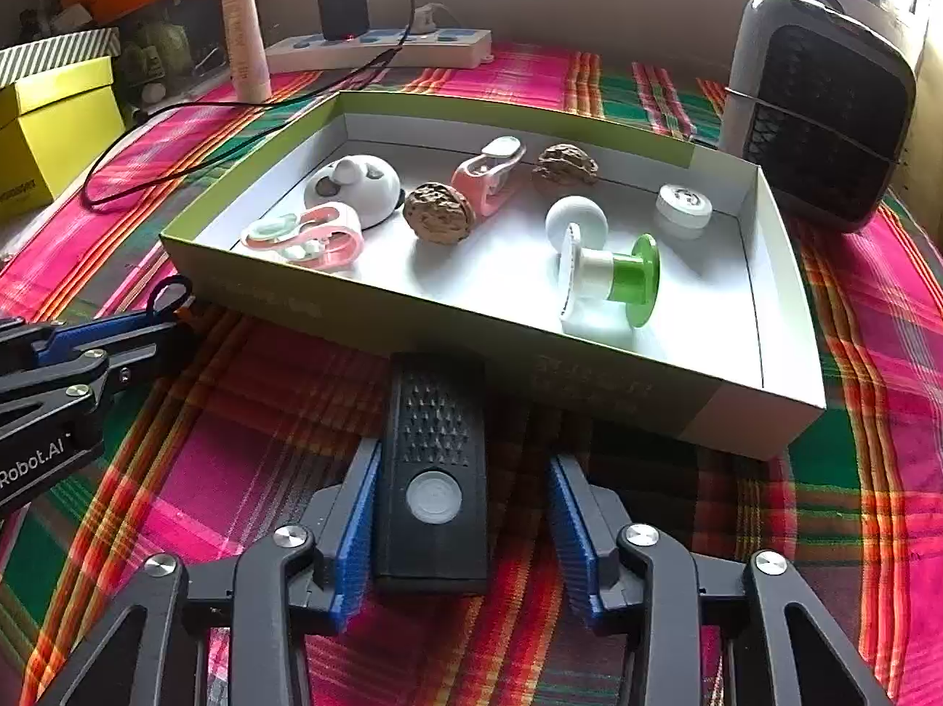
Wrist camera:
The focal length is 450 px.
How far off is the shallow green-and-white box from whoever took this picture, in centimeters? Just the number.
10.8
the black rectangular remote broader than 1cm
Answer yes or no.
yes
